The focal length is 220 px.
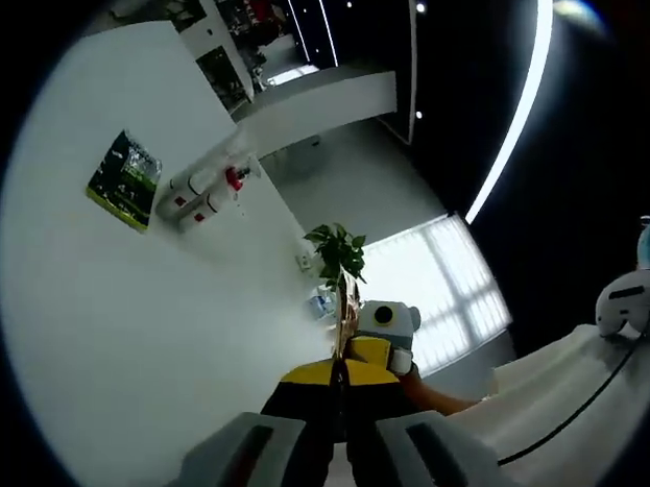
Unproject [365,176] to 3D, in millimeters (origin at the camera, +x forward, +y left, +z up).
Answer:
(3069, -580, 976)

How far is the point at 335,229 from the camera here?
9.307 feet

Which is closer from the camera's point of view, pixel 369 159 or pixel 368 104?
pixel 368 104

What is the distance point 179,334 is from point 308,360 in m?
0.520

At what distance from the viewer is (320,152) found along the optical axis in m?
3.381

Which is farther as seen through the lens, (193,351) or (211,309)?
(211,309)

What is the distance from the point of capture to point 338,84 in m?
2.162

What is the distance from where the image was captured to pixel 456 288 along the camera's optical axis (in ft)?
7.530

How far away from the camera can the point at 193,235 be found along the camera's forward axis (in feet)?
1.179

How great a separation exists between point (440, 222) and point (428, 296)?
1.020 meters

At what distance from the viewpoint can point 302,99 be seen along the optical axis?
2230 millimetres

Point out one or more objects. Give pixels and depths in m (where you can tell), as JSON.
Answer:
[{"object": "white wall", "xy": [128, 327]}, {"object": "potted plant", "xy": [338, 249], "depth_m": 1.139}, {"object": "green poster", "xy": [123, 180]}, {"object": "bright window", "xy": [442, 291]}]

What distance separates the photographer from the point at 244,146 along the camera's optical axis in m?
0.292

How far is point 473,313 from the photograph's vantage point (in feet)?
6.991

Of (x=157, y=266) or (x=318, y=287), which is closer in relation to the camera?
(x=157, y=266)

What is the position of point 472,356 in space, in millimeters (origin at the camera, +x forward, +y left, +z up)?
(1935, -1742, -1316)

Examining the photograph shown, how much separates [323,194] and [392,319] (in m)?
2.927

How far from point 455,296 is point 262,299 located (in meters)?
2.482
